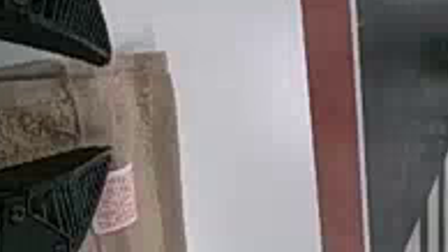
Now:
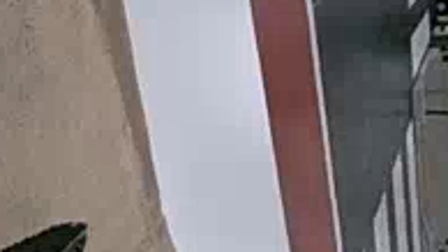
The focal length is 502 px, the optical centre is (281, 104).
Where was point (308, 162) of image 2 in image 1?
[342, 186]
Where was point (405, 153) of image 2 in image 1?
[442, 179]
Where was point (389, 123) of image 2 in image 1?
[428, 148]
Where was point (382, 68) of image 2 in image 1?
[423, 92]
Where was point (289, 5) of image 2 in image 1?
[334, 24]
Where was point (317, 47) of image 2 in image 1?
[359, 67]
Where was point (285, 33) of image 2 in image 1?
[327, 52]
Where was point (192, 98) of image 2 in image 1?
[228, 162]
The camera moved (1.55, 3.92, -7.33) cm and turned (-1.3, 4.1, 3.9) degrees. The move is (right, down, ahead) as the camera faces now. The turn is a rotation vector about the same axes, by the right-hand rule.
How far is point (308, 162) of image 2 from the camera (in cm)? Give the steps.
Same point in image 1: (342, 186)
Lens distortion: small
Without the rotation = (342, 186) rotated by (1.3, -4.1, -3.9) degrees = (311, 171)
Parallax in y = 171 - 162 = 9 px, too small to triangulate
Estimated depth ≈ 304.3 cm
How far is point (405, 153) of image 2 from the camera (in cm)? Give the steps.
Same point in image 1: (442, 179)
Lens distortion: small
Without the rotation = (442, 179) rotated by (1.3, -4.1, -3.9) degrees = (407, 156)
Parallax in y = 156 - 153 = 3 px, too small to triangulate
Estimated depth ≈ 595.5 cm
